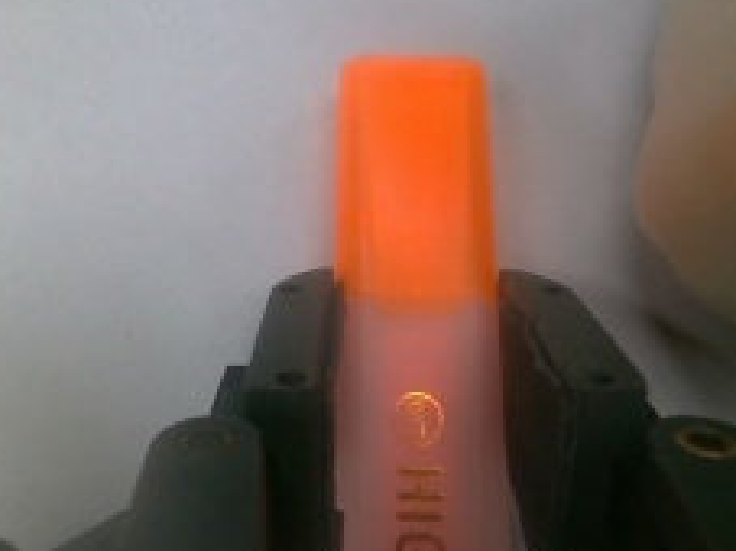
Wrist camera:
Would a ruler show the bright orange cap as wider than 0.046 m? nope
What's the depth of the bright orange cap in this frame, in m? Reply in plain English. It's about 0.086 m away.
